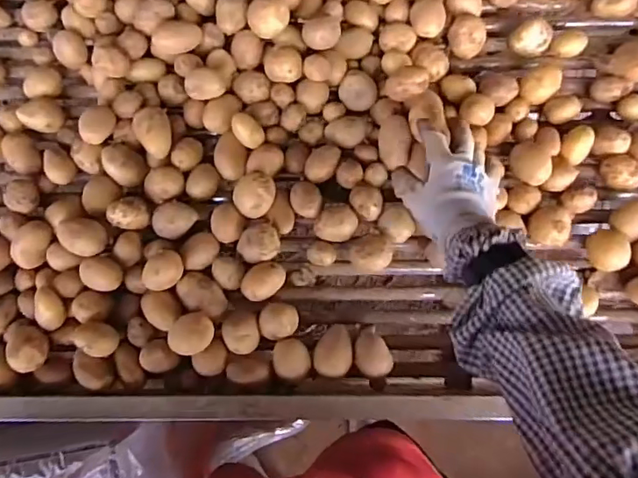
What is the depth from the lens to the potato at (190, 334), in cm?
58.9
